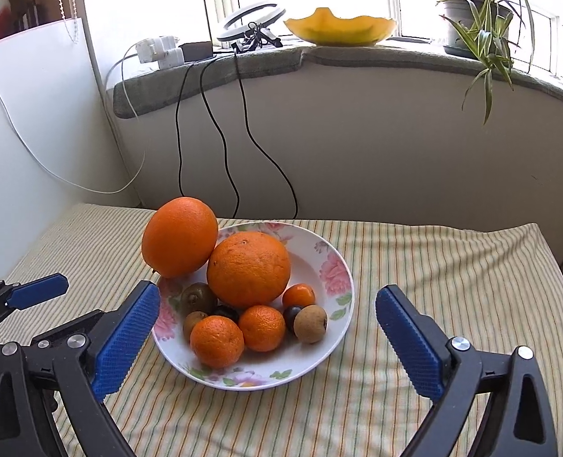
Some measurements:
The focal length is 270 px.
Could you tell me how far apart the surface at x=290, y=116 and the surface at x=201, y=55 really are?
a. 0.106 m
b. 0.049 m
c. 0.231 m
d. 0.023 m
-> c.
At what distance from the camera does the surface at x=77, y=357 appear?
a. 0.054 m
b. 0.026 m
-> a.
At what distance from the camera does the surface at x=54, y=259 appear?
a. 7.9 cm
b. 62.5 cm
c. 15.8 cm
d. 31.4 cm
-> d.
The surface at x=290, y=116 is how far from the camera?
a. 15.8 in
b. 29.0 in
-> a.
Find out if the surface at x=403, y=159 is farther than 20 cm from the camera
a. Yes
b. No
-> a.
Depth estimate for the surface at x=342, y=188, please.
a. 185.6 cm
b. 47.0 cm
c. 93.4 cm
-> b.
